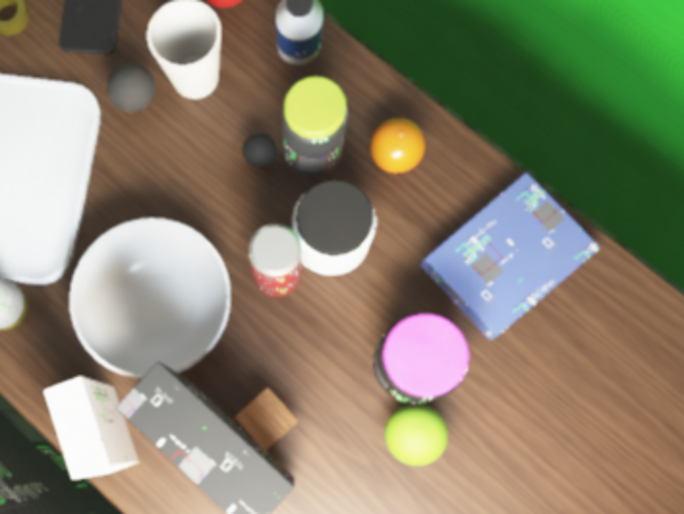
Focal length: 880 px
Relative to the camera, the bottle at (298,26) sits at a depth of 98.6 centimeters.
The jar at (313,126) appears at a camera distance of 89.8 centimeters.
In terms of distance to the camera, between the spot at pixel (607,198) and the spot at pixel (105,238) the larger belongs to the spot at pixel (607,198).
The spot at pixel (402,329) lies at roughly 90.7 centimeters from the camera.
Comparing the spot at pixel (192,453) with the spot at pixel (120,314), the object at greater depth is the spot at pixel (120,314).
